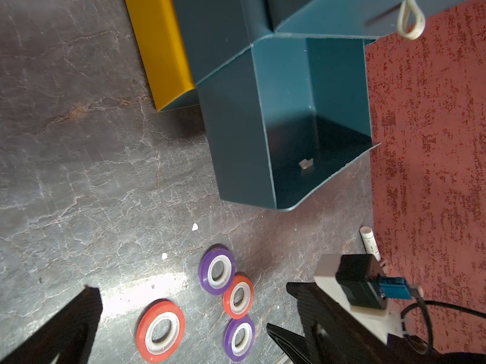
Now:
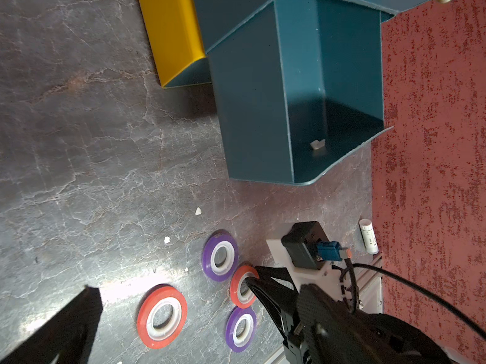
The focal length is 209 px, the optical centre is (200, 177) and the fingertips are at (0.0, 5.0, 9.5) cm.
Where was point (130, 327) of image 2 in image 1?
[129, 342]
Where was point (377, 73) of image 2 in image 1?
[363, 92]
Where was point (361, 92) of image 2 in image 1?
[348, 110]
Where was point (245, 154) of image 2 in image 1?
[233, 179]
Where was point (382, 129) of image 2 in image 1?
[371, 145]
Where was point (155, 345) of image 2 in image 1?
[153, 359]
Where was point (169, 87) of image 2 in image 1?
[164, 110]
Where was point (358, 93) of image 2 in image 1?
[345, 111]
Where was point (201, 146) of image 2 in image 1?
[196, 164]
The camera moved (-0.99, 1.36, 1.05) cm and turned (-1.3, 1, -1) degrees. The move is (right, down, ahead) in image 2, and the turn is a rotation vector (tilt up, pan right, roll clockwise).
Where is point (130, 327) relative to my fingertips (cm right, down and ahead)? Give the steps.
Match in image 1: (129, 342)
Lens distortion: small
With the camera's turn undone = (129, 342) rotated by (1.3, -1, 1) degrees = (123, 334)
Parallax in x = 123 − 130 = -7 px, too small to triangulate
Estimated depth ≈ 20.4 cm
Right of the camera ≈ -6.8 cm
Down from the camera ≈ 13.8 cm
Offset = (right, down, depth) − fingertips = (-6.8, 13.8, 20.4) − (0.0, 5.0, 9.5) = (-6.8, 8.8, 10.9) cm
If I closed now, would that point be between the fingertips? no
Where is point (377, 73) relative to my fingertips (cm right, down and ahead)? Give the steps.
Match in image 1: (363, 92)
Lens distortion: small
With the camera's turn undone = (363, 92) rotated by (1.3, -1, 1) degrees = (360, 90)
Parallax in x = 360 − 377 = -17 px
Pixels from centre = 360 − 200 = 160 px
Depth = (focal length × move right − pixels from centre × move ahead) ÷ parallax = (209 × (-0.99) − 160 × 1.05) ÷ (-17) = (-206.91 − 168) ÷ (-17) = -374.91 ÷ (-17) = 22.1 cm
Right of the camera ≈ 18.9 cm
Down from the camera ≈ -10.4 cm
Offset = (right, down, depth) − fingertips = (18.9, -10.4, 22.1) − (0.0, 5.0, 9.5) = (18.9, -15.4, 12.6) cm
If I closed now, would that point be between the fingertips? no
